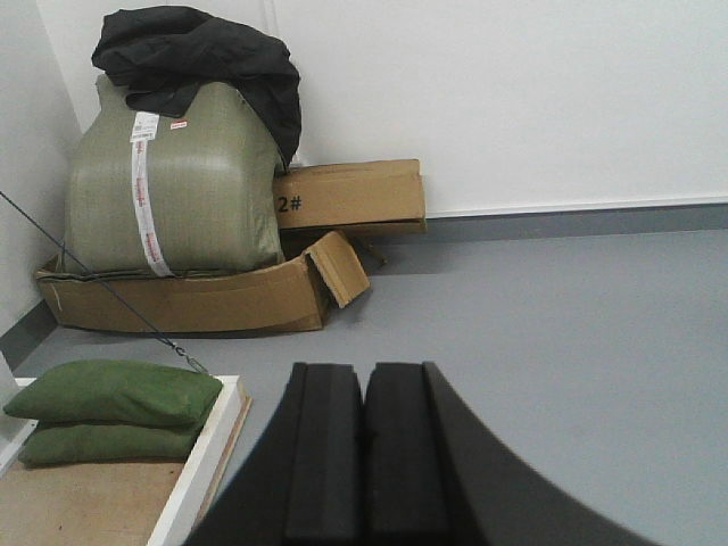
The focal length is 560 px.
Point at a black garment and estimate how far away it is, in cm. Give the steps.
Location: (205, 57)
Edges: (102, 36), (299, 106)
Size in the image = sqrt((299 - 102)^2 + (106 - 36)^2) = 209 px
Real size: about 60.7 cm
Depth = focal length * real size / size in the image = 560 * 60.7 / 209 = 162.6 cm
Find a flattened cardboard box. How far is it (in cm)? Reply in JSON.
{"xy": [205, 298], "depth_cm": 164.7}
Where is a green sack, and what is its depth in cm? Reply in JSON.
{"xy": [171, 188], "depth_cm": 155.1}
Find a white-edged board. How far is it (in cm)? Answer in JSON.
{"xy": [211, 455], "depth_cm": 124.0}
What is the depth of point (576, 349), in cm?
151.8
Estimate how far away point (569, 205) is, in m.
2.018
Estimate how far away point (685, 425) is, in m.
1.254
